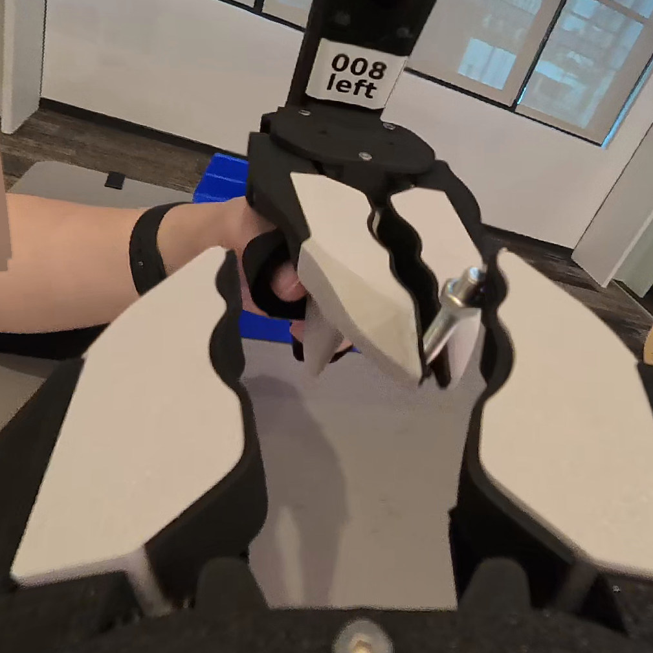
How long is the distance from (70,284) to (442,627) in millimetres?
332

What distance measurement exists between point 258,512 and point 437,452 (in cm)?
40.4

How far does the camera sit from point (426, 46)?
8.907 feet

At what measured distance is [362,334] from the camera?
5.78 inches

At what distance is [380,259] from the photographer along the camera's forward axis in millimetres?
161

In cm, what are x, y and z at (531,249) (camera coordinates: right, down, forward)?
(141.3, -54.1, 341.7)

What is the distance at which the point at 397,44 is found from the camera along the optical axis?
0.21 metres

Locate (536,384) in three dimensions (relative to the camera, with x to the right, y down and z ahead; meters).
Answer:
(0.035, 0.009, 0.083)

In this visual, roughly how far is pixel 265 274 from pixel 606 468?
5.65 inches

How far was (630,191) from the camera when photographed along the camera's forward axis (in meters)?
3.15

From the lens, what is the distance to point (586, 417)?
7.7cm

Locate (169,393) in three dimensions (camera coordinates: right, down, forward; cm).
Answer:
(-2.4, 1.0, 8.5)

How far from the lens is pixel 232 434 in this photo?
0.08 meters

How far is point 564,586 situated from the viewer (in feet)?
0.21

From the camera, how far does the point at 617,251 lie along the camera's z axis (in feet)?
10.48
